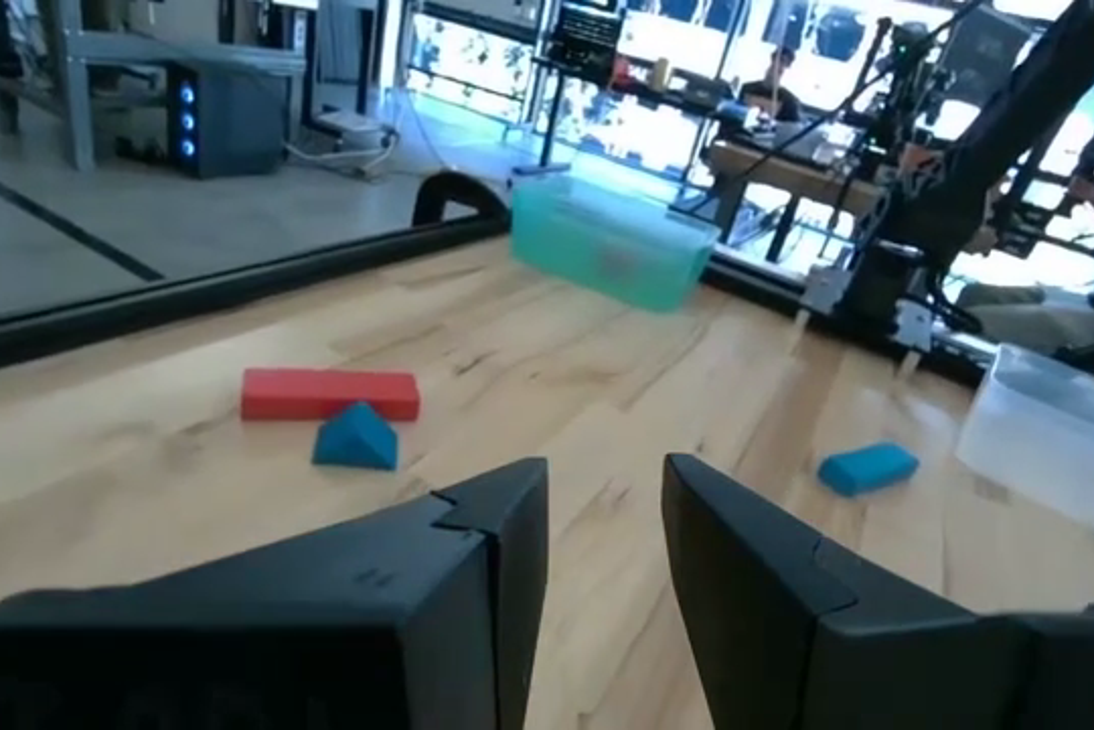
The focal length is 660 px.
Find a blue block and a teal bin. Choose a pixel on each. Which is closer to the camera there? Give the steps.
Blue block: at (355, 436), depth ≈ 32.1 cm
Teal bin: at (598, 236), depth ≈ 58.7 cm
Depths: 32.1 < 58.7
Closer: blue block
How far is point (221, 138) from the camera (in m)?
3.33
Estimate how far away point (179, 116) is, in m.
3.23
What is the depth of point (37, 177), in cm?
284.9
